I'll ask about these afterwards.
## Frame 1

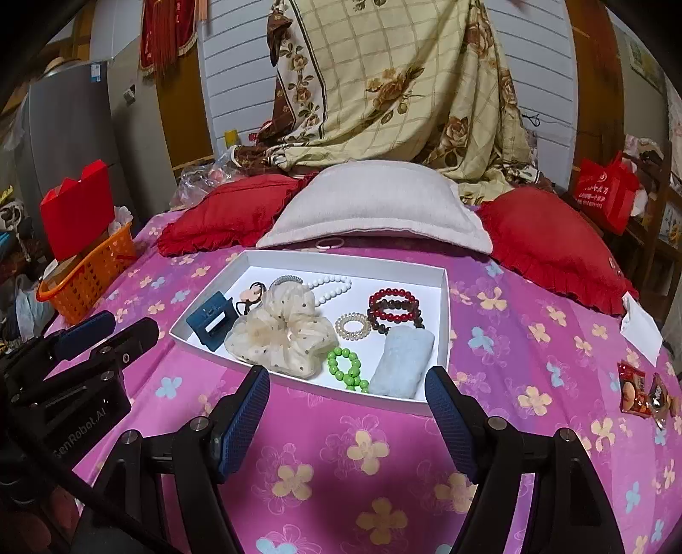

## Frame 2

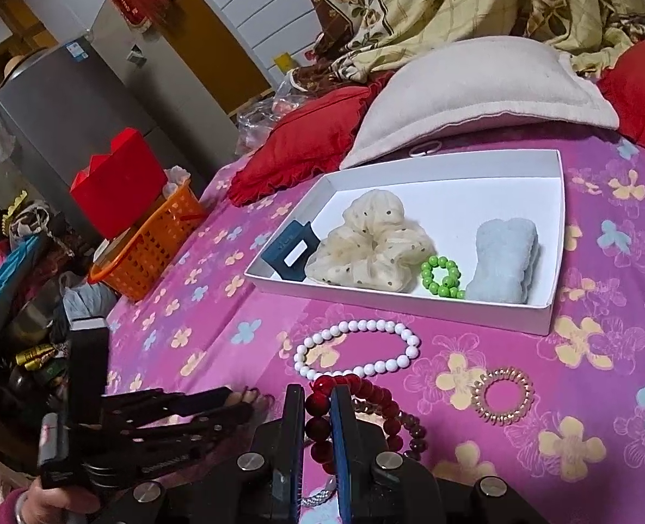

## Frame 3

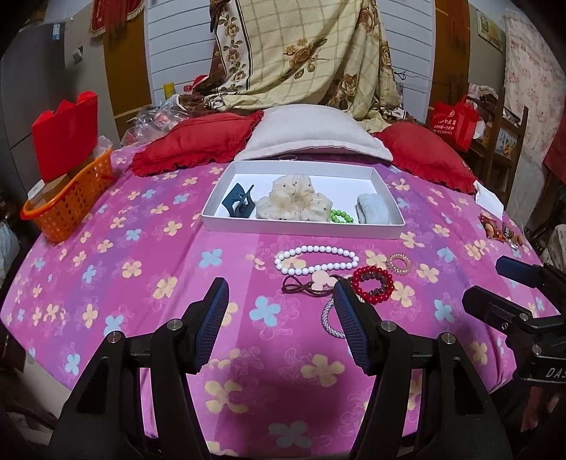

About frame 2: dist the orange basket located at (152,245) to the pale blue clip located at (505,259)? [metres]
0.667 m.
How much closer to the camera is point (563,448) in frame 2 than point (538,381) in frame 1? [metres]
0.097 m.
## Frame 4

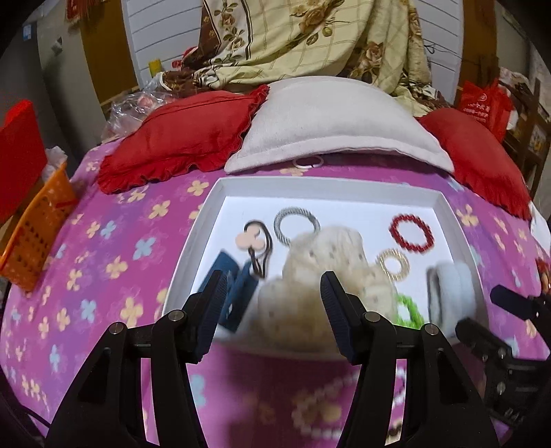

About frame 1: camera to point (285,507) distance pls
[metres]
0.172 m.
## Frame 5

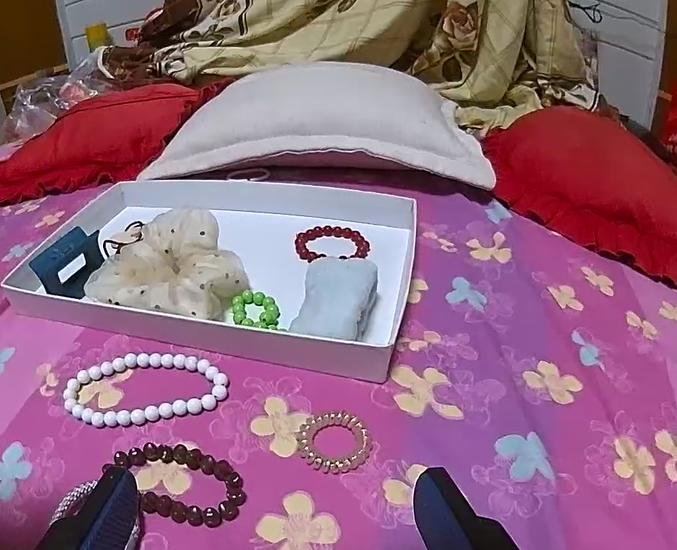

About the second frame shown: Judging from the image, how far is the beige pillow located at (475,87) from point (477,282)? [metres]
0.307 m.
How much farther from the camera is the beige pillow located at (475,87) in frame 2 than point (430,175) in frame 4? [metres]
0.058 m.
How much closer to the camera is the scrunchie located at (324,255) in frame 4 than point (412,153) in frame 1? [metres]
0.598 m.
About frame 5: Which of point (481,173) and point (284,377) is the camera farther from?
Point (481,173).
